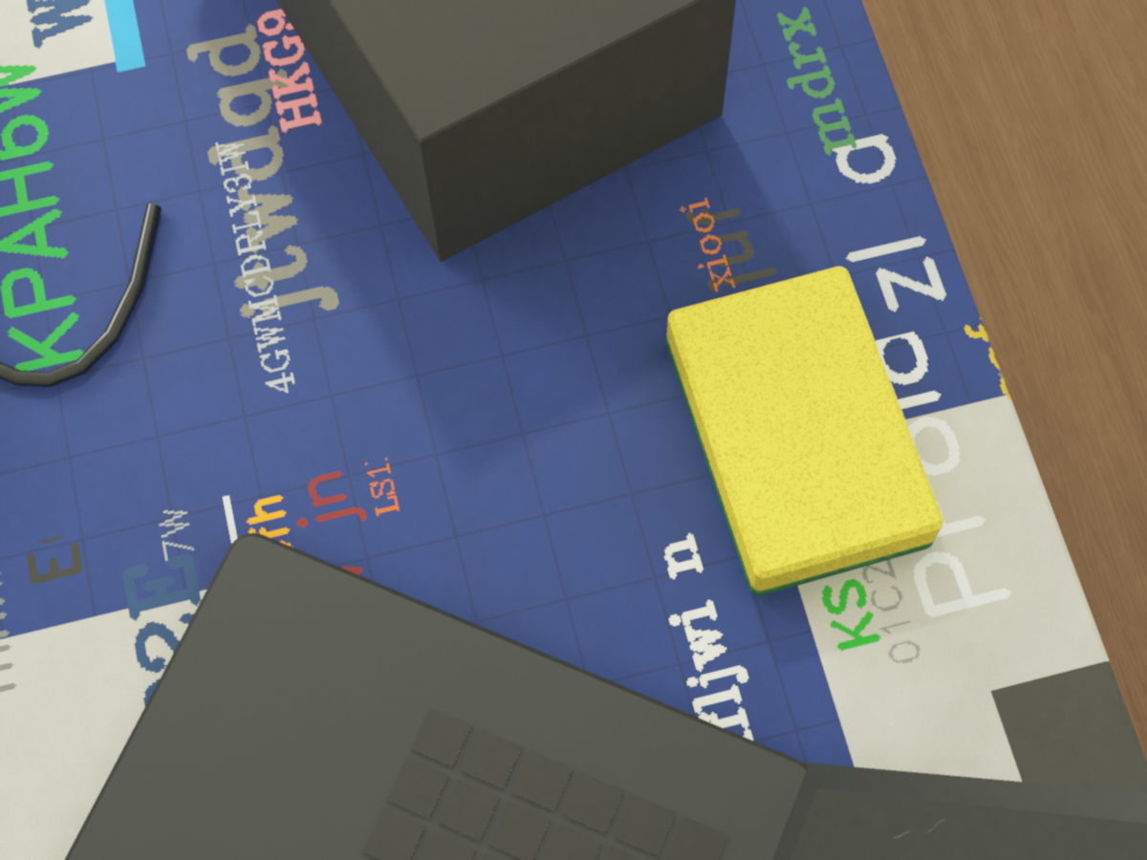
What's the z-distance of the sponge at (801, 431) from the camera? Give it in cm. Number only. 65.5
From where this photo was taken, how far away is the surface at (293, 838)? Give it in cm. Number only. 61.6
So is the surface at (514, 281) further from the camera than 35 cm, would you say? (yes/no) yes
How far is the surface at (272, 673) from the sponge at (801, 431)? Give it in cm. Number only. 20.6
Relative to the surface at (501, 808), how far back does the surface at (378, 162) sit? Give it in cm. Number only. 10.5
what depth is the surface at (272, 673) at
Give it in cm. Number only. 63.7
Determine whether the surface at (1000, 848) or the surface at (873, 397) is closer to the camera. surface at (1000, 848)
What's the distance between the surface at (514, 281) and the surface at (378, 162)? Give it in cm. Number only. 7.5
